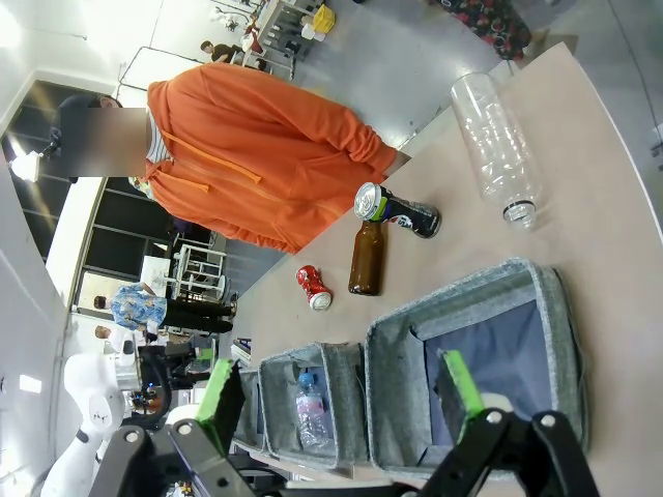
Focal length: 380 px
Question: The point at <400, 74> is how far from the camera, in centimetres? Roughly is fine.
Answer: About 248 cm from the camera.

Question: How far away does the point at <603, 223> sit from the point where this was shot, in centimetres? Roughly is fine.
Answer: The camera is 33 cm from the point at <603, 223>.

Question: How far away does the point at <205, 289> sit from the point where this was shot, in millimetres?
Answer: Roughly 5711 mm.

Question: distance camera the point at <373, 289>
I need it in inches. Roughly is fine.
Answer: That's 26 in.

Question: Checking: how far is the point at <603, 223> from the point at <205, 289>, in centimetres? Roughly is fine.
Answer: They're about 588 cm apart.

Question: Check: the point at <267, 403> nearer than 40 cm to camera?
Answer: no

